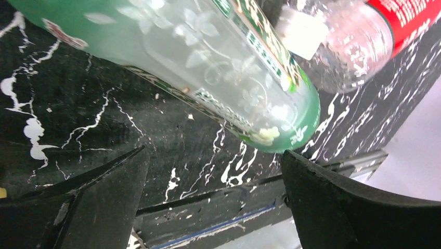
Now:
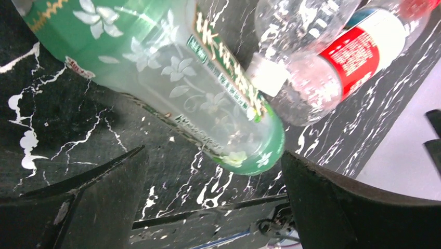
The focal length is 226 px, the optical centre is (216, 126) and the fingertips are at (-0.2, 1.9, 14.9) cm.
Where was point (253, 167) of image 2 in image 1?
[286, 144]
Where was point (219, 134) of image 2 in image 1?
[247, 109]
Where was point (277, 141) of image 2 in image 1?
[314, 112]
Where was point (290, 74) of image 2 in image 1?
[329, 30]
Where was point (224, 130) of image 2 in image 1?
[254, 105]
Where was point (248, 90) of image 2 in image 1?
[281, 52]
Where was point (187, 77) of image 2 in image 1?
[207, 39]
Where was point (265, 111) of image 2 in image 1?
[299, 78]
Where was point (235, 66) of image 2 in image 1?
[265, 21]
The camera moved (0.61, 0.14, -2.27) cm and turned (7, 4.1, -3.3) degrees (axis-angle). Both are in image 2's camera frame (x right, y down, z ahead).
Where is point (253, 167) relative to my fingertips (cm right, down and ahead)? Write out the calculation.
Same point in image 1: (286, 144)
Lens distortion: small
With the camera's turn undone = (286, 144) rotated by (-7, -4.1, 3.3) degrees = (268, 175)
Shift in x = 268 − 253 = 15 px
Pixels from centre = 268 − 216 = 52 px
Depth = (focal length × move right − pixels from centre × move ahead) ÷ shift = (226 × 0.61 − 52 × (-2.27)) ÷ 15 = (137.86 − (-118.04)) ÷ 15 = 255.9 ÷ 15 = 17.1 cm
Right of the camera = (x − centre x) × depth ÷ focal length = (253 − 216) × 17.1 ÷ 226 = 2.8 cm
Down from the camera = (y − centre y) × depth ÷ focal length = (167 − 126) × 17.1 ÷ 226 = 3.1 cm
From the fingertips = (right, down, depth) − fingertips = (2.8, 3.1, 17.1) − (-0.2, 1.9, 14.9) = (3.0, 1.2, 2.2) cm
Would the fingertips close on that exact spot? no
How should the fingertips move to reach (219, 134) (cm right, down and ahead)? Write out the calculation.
Same point in image 1: (247, 109)
Lens distortion: small
With the camera's turn undone = (247, 109) rotated by (-7, -4.1, 3.3) degrees = (231, 138)
Shift in x = 231 − 219 = 12 px
Pixels from centre = 231 − 216 = 15 px
Depth = (focal length × move right − pixels from centre × move ahead) ÷ shift = (226 × 0.61 − 15 × (-2.27)) ÷ 12 = (137.86 − (-34.05)) ÷ 12 = 171.91 ÷ 12 = 14.3 cm
Right of the camera = (x − centre x) × depth ÷ focal length = (219 − 216) × 14.3 ÷ 226 = 0.2 cm
Down from the camera = (y − centre y) × depth ÷ focal length = (134 − 126) × 14.3 ÷ 226 = 0.5 cm
From the fingertips = (right, down, depth) − fingertips = (0.2, 0.5, 14.3) − (-0.2, 1.9, 14.9) = (0.4, -1.4, -0.6) cm
Would the fingertips close on that exact spot? maybe
